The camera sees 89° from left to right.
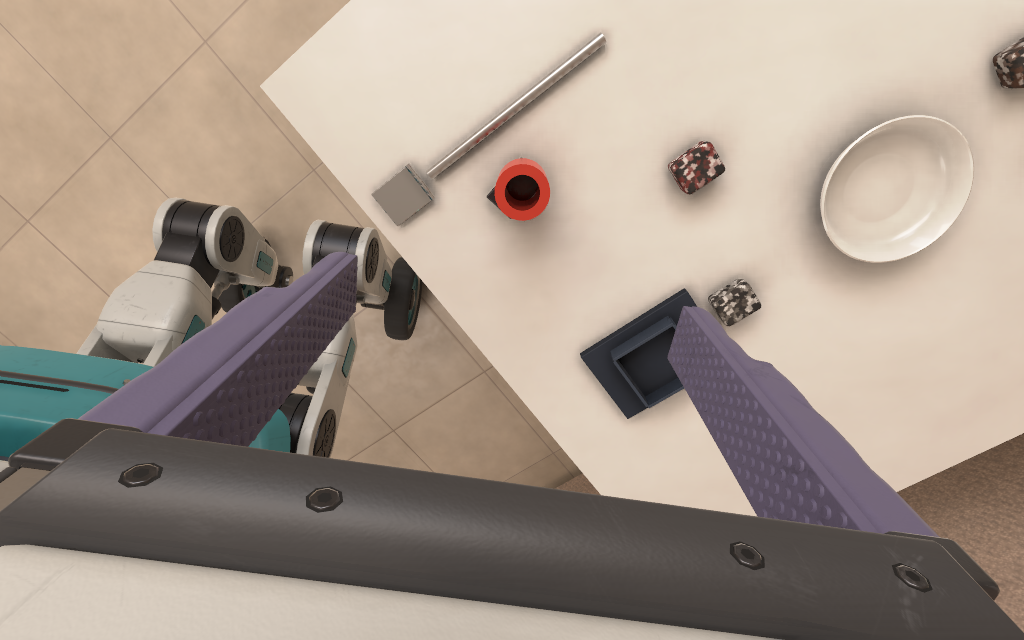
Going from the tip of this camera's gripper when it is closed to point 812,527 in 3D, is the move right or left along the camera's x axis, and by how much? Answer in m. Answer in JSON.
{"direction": "right", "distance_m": 0.044}

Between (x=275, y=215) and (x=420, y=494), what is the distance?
142.6 cm

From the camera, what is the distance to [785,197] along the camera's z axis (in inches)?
18.19

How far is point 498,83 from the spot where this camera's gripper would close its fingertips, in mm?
294

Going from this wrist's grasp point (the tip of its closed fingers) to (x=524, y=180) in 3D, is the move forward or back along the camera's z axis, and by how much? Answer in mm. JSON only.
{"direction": "forward", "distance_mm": 241}

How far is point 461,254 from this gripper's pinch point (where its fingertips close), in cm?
29.0

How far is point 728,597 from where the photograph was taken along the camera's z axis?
0.213 ft

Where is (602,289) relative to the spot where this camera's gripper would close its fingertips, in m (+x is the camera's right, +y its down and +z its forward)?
(0.085, -0.025, 0.291)

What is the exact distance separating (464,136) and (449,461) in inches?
52.49

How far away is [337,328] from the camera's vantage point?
0.185 m

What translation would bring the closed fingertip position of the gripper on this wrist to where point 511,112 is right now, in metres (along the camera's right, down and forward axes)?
(-0.003, -0.168, 0.223)

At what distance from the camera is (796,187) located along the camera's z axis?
459 mm

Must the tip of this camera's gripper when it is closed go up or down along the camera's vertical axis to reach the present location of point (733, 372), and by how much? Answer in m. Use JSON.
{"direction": "down", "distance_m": 0.021}

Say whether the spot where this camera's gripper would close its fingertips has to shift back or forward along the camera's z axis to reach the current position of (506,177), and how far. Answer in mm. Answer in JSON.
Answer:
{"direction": "forward", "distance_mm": 196}

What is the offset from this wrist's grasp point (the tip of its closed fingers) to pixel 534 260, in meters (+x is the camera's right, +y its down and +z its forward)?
(0.019, -0.051, 0.281)

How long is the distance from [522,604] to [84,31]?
1636 mm

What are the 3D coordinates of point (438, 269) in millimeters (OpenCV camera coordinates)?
(-70, -48, 494)

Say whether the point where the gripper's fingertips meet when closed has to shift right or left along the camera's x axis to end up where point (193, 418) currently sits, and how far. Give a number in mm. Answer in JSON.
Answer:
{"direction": "left", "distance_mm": 64}

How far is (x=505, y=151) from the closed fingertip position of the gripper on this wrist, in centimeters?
28.2

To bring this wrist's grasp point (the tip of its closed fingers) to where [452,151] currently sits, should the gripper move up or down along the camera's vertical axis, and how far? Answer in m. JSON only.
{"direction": "up", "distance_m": 0.140}
